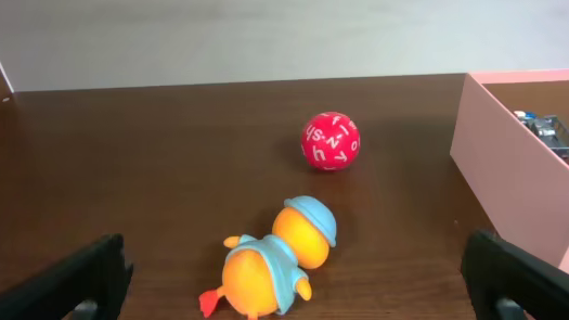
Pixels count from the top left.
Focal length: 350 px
Quick check: width of the red ball @ (x=330, y=141)? Report lengths in centimetres. Just the number.
6

What's the depth to the blue hat @ (x=314, y=216)? Report lengths in centimetres. Just the number.
28

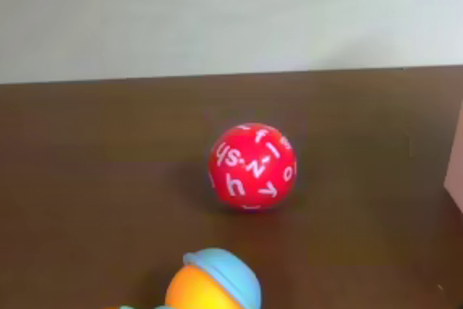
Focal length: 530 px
Quick check: width of the ball @ (x=251, y=167)? Report lengths in centimetres. Just the number.
6

What's the depth to the ball @ (x=251, y=167)? Report lengths in centimetres. Just the number.
37

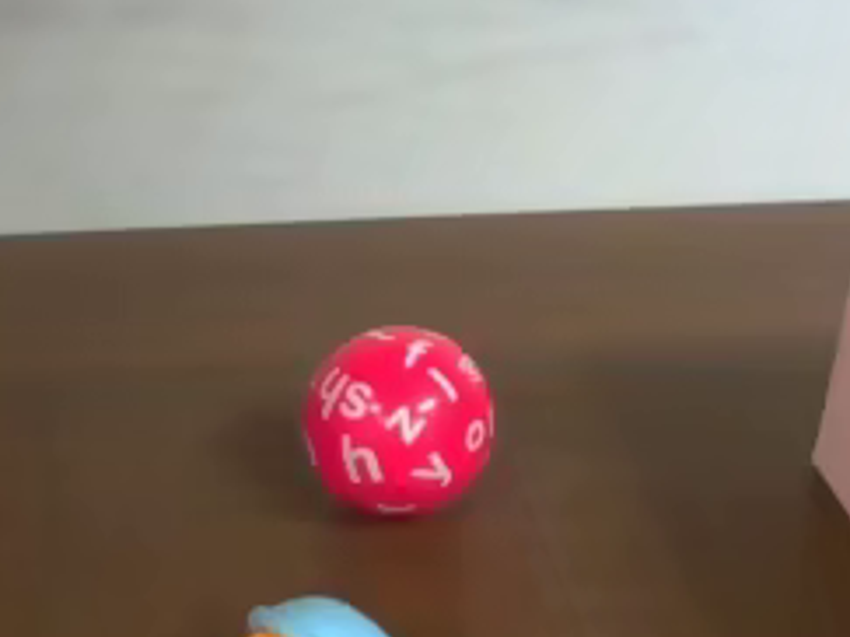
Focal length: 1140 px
What's the depth to the ball @ (x=397, y=421)? Report lengths in centimetres. Just the number.
37

